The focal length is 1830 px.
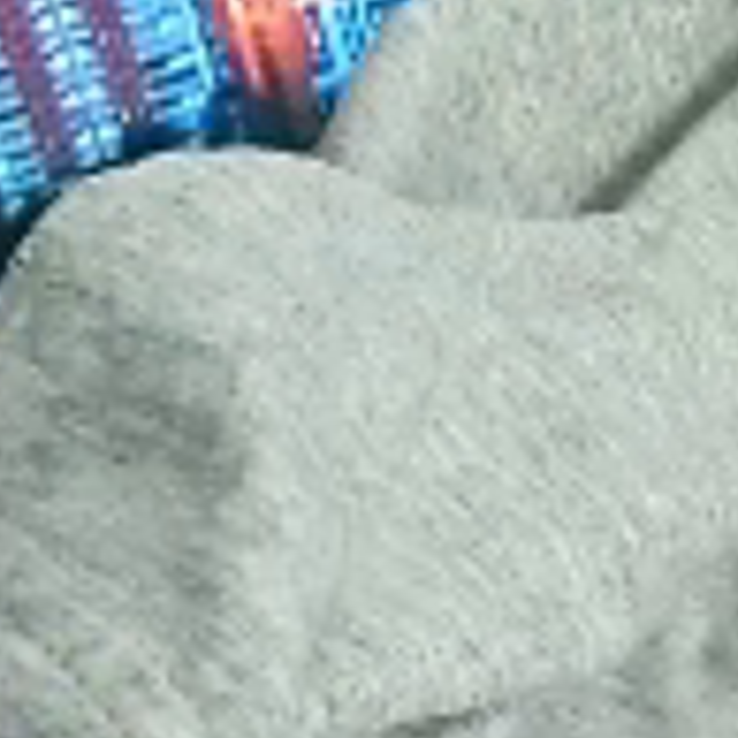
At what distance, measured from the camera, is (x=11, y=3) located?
319 millimetres

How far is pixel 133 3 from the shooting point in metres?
0.326

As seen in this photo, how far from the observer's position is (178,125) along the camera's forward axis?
0.332m

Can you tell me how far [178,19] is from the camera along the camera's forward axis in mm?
330

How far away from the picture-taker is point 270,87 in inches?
13.28

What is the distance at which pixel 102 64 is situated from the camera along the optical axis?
32.6 cm
